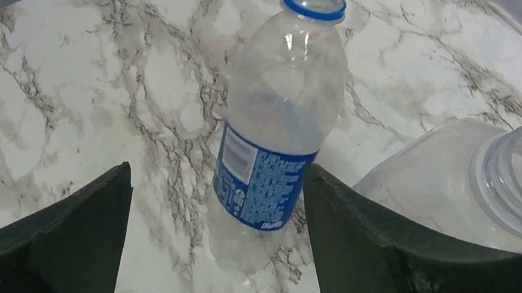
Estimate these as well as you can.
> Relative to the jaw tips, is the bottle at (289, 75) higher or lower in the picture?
Higher
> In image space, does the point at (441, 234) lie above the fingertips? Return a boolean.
False
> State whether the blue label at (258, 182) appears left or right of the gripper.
Right
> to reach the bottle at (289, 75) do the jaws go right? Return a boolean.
True
